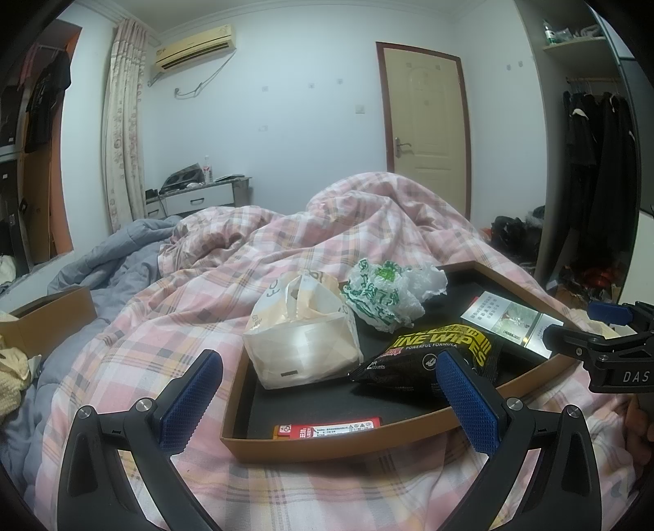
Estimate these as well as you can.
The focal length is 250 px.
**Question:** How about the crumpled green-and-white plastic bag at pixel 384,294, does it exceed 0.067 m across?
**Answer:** yes

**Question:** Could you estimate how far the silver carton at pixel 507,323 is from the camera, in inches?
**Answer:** It's about 6.7 in away.

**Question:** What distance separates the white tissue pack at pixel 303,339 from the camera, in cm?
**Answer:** I'd estimate 18.1 cm.

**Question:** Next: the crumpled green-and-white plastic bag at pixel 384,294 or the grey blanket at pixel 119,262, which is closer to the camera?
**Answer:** The crumpled green-and-white plastic bag, it seems.

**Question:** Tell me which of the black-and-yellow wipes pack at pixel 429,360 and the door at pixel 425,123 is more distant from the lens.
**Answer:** The door is farther.

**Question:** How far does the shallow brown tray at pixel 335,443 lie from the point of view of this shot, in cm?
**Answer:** Close to 11.7 cm.

